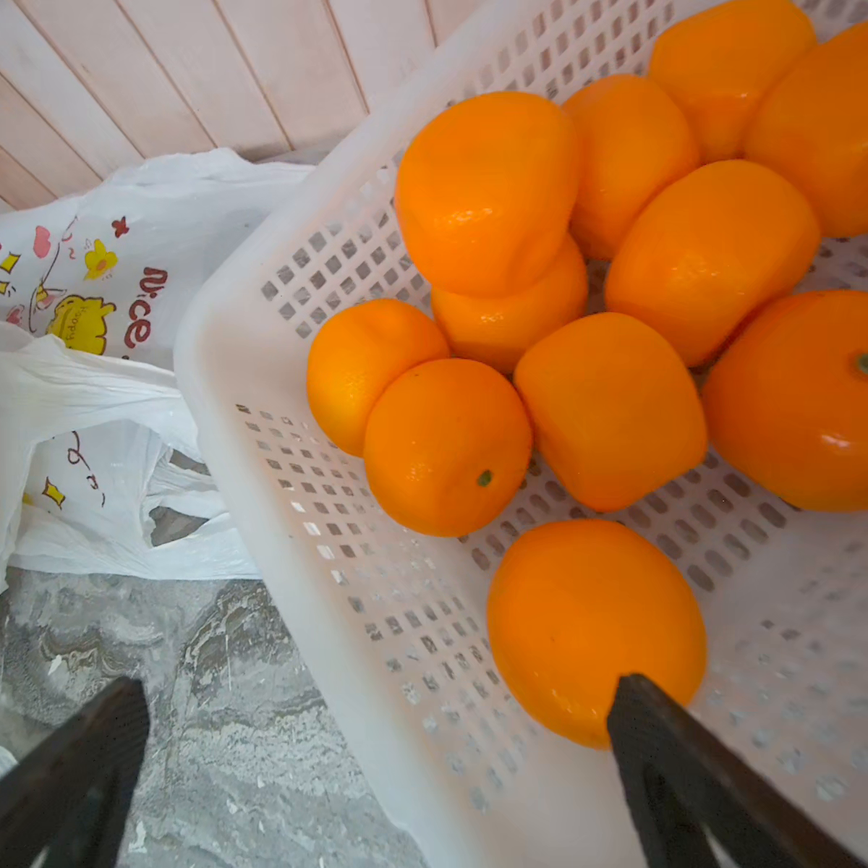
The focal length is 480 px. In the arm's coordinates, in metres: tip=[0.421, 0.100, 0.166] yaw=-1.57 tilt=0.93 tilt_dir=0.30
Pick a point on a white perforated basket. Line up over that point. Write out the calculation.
White perforated basket: pixel (205, 361)
Spot straight below the gripper: (483, 680)
Offset right in the image ≈ -0.102 m
Offset up in the image ≈ 0.117 m
Image right, in the arm's axes = (cos(yaw), sin(yaw)) = (cos(-1.57), sin(-1.57)) = (0.001, -1.000)
Image up, in the arm's axes = (-sin(yaw), cos(yaw)) = (1.000, 0.001)
Move = offset right × image right + offset up × image up = -0.102 × (0.001, -1.000) + 0.117 × (1.000, 0.001) = (0.117, 0.102) m
New position = tip + move = (0.421, 0.100) + (0.117, 0.102) = (0.538, 0.202) m
Length of the move = √(0.117² + 0.102²) = 0.155 m
Lined up before moving (within 0.02 m)? 0.155 ≥ 0.02, so no
